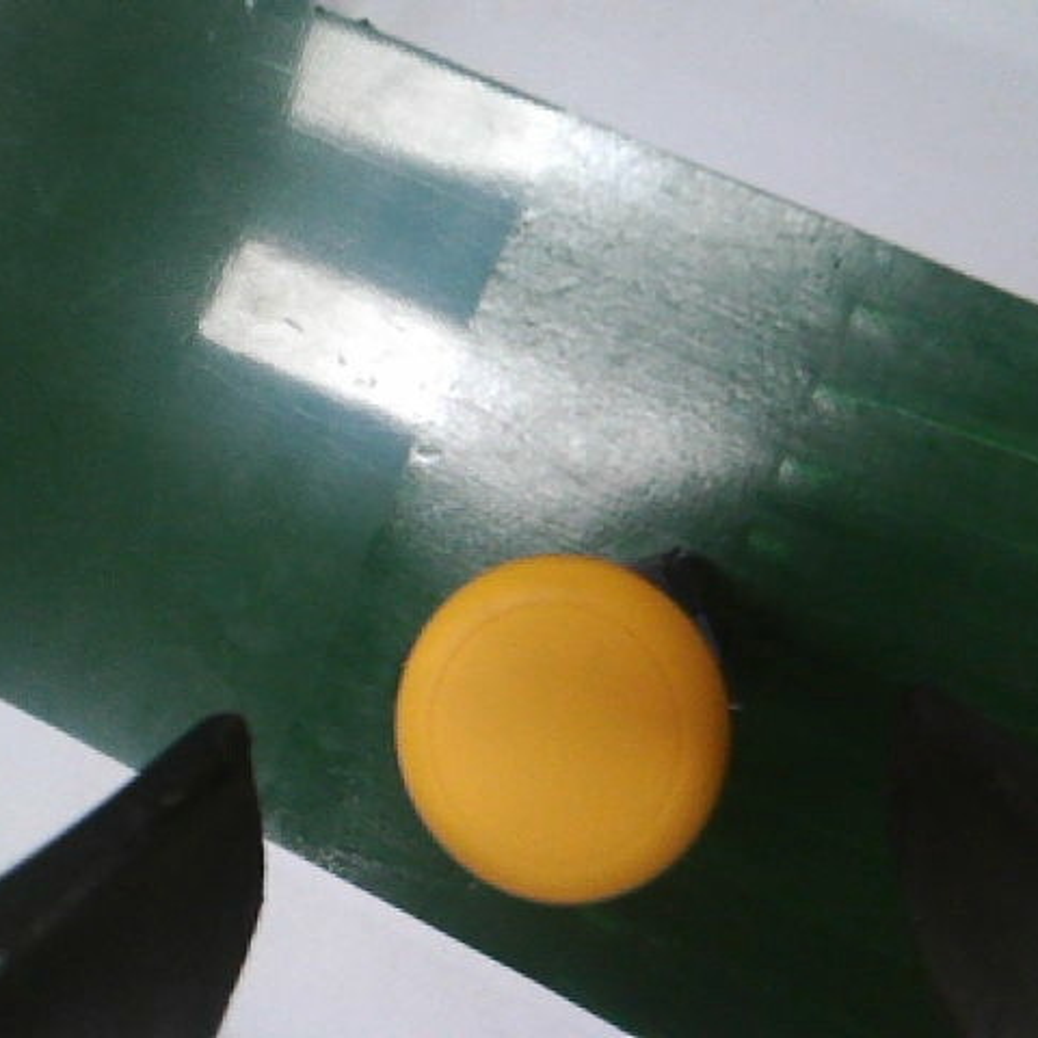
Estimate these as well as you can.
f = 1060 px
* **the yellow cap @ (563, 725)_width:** 1.4 in
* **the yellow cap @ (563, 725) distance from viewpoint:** 4.1 in
